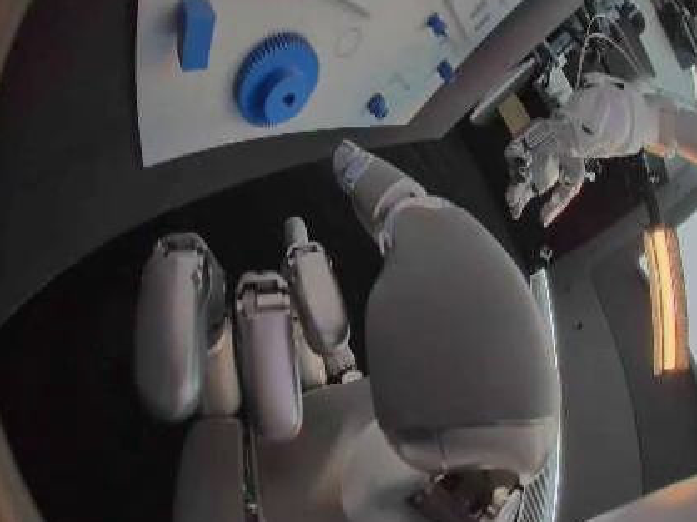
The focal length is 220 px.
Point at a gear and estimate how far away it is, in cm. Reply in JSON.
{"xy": [277, 79], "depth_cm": 11.8}
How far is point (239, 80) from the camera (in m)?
0.118
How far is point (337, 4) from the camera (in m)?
0.114
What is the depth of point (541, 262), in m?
2.807
